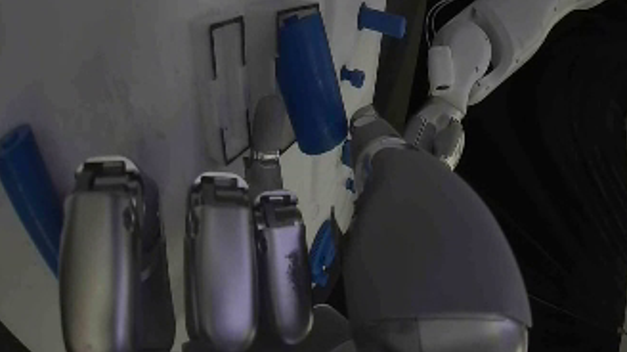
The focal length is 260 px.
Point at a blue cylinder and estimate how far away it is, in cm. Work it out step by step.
Location: (308, 83)
Edges: (279, 91), (335, 76)
Size in the image = √((335 - 279)² + (91 - 76)²) = 58 px
Physical size ≈ 2.9 cm
Depth = focal length · physical size / size in the image = 260 · 2.9 / 58 = 13.0 cm
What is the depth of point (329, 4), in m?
0.178
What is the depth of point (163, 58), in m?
0.091
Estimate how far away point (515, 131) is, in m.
0.705
